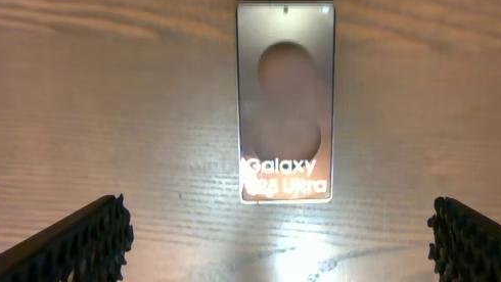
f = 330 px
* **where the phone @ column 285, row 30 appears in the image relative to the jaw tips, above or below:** Above.
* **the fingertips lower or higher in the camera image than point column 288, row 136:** Lower.
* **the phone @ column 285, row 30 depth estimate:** 264 mm.
